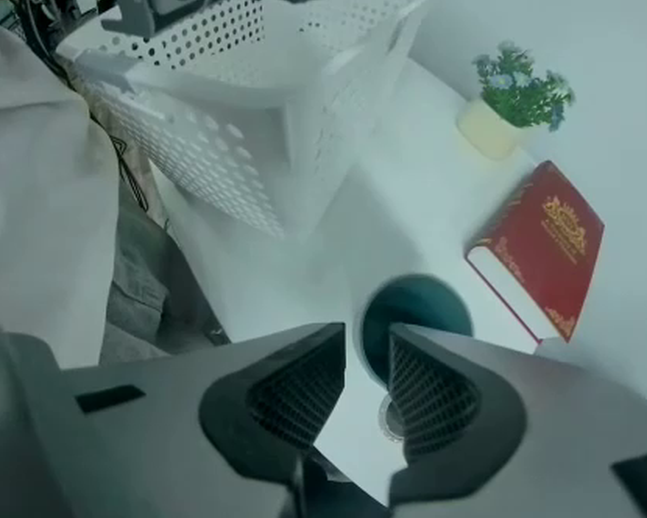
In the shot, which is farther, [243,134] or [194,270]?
[194,270]

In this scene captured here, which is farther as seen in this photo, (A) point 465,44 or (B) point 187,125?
(A) point 465,44

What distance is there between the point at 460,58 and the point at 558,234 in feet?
1.531

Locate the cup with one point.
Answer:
(415, 317)

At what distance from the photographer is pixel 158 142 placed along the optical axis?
0.165 meters

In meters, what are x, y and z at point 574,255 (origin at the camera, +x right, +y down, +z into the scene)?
(0.353, 0.016, 0.223)

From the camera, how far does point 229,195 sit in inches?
7.74

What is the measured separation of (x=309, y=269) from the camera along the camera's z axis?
0.882 ft

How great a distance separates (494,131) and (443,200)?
16.7cm

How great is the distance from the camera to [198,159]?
153 mm

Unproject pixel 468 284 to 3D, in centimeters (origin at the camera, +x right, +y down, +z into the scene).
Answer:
(18.3, 4.0, 26.9)

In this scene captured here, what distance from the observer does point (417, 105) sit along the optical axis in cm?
35.0

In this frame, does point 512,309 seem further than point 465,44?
No

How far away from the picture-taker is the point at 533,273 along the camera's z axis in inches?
8.61

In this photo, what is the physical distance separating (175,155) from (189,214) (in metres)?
0.120

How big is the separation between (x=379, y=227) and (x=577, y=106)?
1.596 ft

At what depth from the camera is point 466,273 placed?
273 millimetres

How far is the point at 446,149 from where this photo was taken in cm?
32.5
